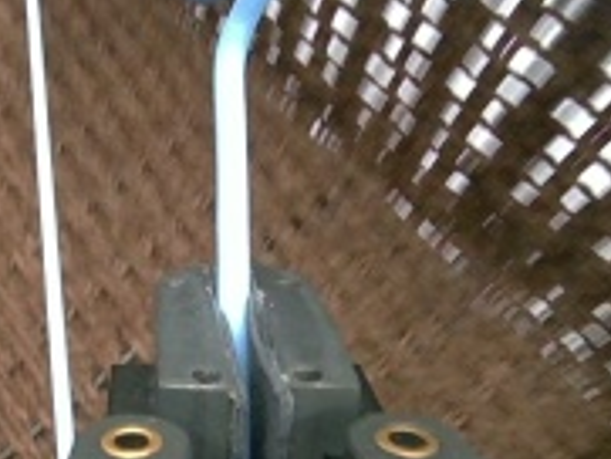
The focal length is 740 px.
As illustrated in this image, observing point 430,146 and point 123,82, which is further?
point 123,82

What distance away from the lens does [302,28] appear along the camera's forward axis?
0.786 feet

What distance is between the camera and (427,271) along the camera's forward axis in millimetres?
245

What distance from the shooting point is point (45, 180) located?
0.803ft

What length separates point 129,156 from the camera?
253mm

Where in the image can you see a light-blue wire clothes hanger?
[231,133]

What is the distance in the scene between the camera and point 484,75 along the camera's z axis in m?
0.20

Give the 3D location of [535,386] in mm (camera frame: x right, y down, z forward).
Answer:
(66, 47, 232)

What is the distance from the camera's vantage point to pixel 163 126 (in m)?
0.26

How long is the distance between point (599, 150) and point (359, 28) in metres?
0.07

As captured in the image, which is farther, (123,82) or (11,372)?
(123,82)

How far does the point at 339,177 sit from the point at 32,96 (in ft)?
0.38

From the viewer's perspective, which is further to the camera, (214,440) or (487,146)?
(487,146)

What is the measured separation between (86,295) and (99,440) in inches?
6.63

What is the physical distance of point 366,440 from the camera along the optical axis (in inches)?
2.87

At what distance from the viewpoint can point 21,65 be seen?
266mm

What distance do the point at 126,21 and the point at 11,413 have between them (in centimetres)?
15.4

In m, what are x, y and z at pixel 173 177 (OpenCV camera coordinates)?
(-0.046, -0.018, 0.252)
